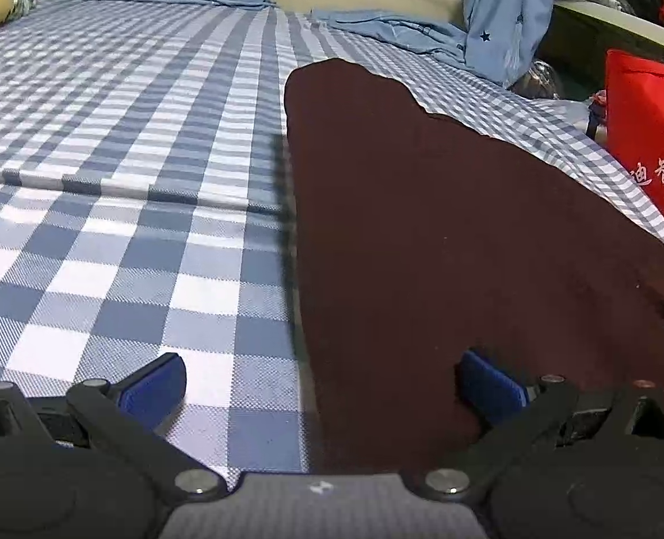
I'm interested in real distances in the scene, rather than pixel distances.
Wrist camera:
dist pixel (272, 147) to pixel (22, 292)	243 millimeters.
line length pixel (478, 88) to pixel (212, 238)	872 millimeters.
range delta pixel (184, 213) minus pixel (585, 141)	-487 millimeters.
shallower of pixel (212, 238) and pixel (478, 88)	Pixel (212, 238).
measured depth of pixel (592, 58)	1277 millimeters.
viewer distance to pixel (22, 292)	167 millimeters.
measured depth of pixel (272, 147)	355 millimeters.
